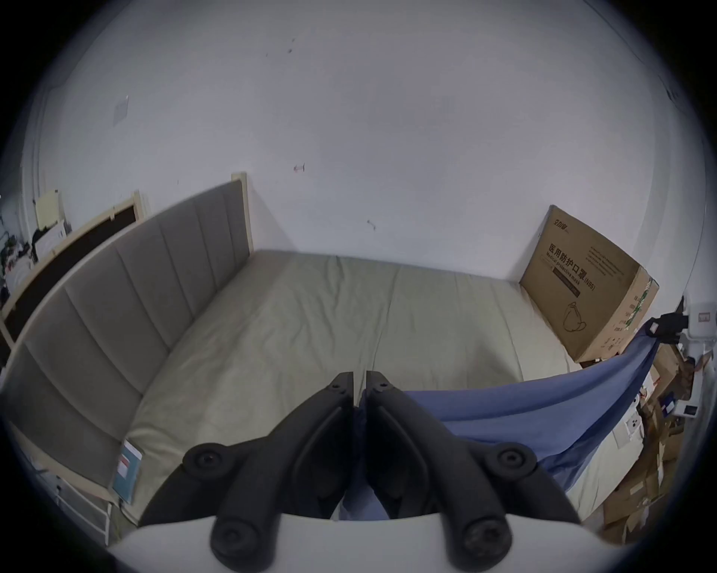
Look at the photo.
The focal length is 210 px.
### I want to know how far the spot at pixel 233,267 is from the camera. Answer in centimetres. Leave out the unit.
80.3

### From the camera, how far is the spot at pixel 475,263 (centimetres)? Leave out the unit.
99.4

### Is it the spot at pixel 224,238 or the spot at pixel 428,232 that's closer to the camera?
spot at pixel 224,238

### Length of the straight line joining the spot at pixel 205,156 and the spot at pixel 428,232 (centimetres)? Leave out the unit.
112.8

### Which is nearest the camera out of the spot at pixel 502,343 and the spot at pixel 480,452?
spot at pixel 480,452

